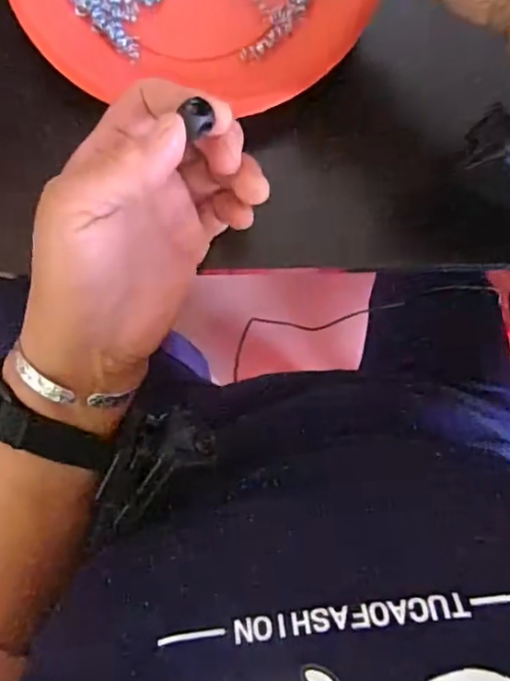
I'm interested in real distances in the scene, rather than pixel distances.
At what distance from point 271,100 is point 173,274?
0.109 m

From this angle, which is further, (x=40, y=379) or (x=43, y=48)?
(x=43, y=48)

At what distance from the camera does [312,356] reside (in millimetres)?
1024

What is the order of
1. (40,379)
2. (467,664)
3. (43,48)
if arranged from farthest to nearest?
(43,48)
(40,379)
(467,664)

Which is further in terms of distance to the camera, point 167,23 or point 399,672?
point 167,23

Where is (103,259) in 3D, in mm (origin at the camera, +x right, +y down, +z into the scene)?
(-63, -34, 231)

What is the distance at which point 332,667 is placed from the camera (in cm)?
18.4

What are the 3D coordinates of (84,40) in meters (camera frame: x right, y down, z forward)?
(-0.092, -0.161, 0.295)

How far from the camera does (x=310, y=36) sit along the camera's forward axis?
301 mm

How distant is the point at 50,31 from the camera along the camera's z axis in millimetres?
286

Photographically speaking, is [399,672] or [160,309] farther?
[160,309]

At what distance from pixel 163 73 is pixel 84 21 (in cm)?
5.0

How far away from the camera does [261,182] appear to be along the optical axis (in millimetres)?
247

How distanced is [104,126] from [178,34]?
4.15 inches

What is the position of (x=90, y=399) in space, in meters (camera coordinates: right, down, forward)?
(-0.074, 0.026, 0.250)

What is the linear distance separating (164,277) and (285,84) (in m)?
0.126

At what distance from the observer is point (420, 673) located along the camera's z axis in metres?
0.180

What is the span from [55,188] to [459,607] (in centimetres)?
20.6

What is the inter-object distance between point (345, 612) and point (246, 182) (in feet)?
0.562

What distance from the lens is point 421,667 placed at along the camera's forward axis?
0.592 ft

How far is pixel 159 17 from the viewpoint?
11.98 inches

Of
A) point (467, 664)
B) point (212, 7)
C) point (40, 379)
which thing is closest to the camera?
point (467, 664)

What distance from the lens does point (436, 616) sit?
190 mm
